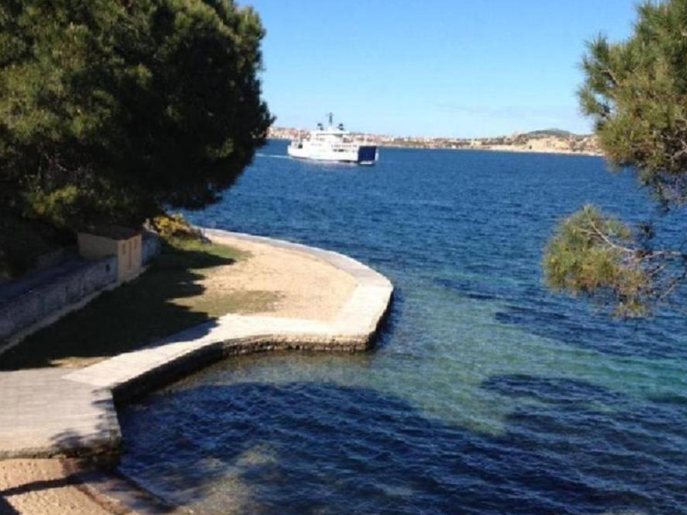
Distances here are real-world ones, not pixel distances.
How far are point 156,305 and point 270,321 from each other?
4.77 metres

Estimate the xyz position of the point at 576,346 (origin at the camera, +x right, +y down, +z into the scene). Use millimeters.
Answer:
(8247, 3148, 26943)

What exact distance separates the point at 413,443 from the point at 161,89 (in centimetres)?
1082

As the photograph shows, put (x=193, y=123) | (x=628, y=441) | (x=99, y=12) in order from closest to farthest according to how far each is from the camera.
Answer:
(x=99, y=12)
(x=193, y=123)
(x=628, y=441)

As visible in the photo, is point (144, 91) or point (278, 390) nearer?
point (144, 91)

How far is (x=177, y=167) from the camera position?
10257mm

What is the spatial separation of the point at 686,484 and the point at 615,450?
197 cm

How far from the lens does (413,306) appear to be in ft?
105

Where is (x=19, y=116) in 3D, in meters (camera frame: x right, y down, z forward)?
(-3.41, -1.48, 7.94)

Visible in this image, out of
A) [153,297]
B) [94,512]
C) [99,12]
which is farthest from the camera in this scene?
[153,297]

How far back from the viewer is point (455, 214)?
7464 centimetres

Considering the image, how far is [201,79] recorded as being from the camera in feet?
33.0

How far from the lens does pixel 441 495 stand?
1492 cm

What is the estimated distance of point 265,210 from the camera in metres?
72.8

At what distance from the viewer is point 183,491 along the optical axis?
47.7 ft

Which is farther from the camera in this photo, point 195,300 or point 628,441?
point 195,300

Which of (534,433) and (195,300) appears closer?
(534,433)

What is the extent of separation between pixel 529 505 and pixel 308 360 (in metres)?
10.2

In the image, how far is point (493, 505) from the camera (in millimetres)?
14685

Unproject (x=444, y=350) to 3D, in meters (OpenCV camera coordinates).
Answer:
(3.37, 3.13, 25.38)

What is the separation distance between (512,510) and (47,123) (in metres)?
11.1

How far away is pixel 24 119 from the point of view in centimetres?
793

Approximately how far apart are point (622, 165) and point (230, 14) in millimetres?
6023
